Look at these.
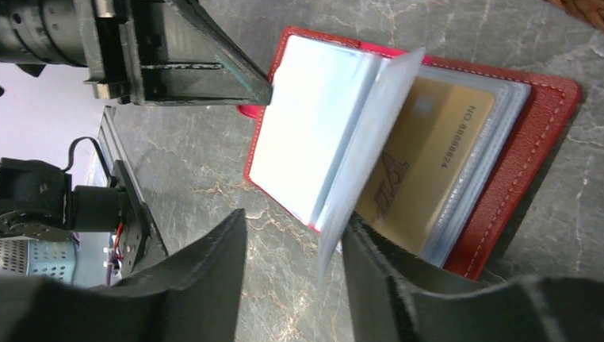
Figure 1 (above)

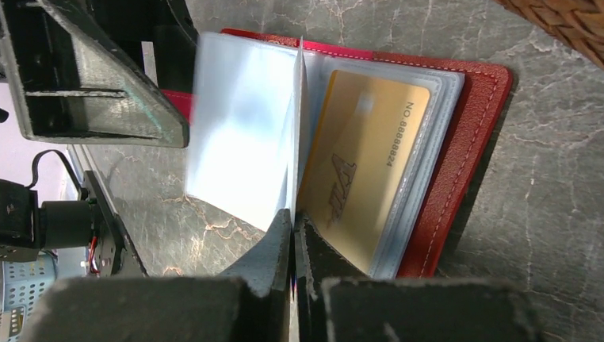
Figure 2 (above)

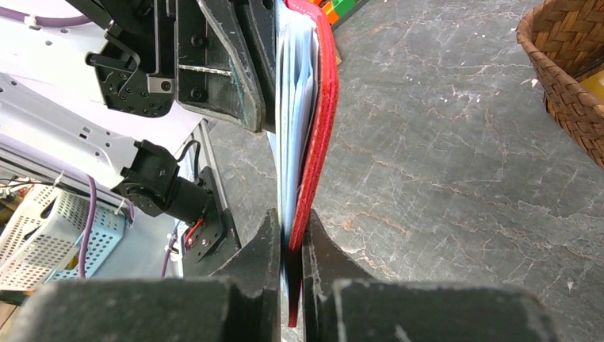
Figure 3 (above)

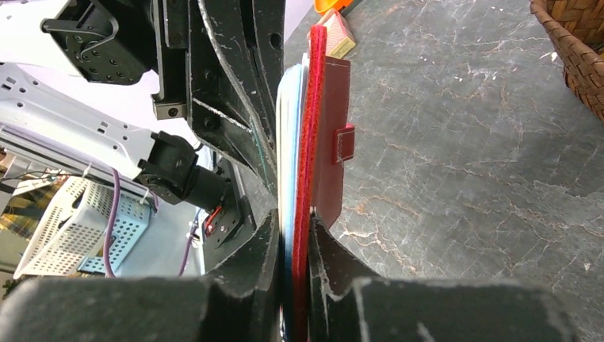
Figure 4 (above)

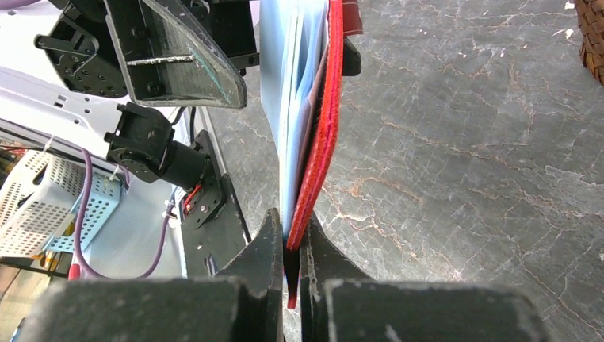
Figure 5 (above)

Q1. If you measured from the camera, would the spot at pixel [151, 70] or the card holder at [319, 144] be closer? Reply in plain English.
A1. That would be the card holder at [319, 144].

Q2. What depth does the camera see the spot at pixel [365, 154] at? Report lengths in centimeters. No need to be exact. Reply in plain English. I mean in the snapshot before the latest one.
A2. About 37 centimetres.

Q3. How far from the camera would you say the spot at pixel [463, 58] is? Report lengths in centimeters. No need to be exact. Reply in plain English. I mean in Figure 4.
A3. About 33 centimetres.

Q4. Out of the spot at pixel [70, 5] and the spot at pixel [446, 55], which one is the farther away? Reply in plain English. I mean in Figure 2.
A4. The more distant is the spot at pixel [70, 5].

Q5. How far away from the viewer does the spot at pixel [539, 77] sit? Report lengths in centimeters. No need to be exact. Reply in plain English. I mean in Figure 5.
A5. That's 25 centimetres.

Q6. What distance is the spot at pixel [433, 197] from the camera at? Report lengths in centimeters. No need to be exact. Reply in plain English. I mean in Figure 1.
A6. Estimated at 13 centimetres.

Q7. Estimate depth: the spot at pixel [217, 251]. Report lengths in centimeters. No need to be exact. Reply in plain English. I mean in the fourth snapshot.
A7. The spot at pixel [217, 251] sits about 51 centimetres away.

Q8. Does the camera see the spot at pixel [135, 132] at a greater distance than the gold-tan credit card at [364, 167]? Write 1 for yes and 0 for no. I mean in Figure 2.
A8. 1

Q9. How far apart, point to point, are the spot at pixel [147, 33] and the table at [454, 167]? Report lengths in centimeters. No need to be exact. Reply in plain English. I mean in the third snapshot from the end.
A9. 28 centimetres

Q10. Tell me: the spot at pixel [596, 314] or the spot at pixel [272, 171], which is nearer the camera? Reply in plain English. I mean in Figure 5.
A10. The spot at pixel [596, 314] is in front.

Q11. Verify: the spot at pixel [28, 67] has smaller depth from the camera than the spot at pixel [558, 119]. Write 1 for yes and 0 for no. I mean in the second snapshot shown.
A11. 0

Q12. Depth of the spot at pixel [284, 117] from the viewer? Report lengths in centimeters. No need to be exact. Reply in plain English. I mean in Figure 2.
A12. The depth is 17 centimetres.

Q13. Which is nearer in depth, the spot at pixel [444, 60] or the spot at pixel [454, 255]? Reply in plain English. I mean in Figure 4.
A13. That would be the spot at pixel [454, 255].

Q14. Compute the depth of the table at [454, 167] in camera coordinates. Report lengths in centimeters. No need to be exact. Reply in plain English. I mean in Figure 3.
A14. Roughly 29 centimetres.

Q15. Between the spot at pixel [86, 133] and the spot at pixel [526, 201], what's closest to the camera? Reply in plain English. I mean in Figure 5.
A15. The spot at pixel [526, 201] is in front.

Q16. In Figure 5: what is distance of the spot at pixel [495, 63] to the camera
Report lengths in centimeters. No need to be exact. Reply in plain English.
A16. It's roughly 28 centimetres from the lens.

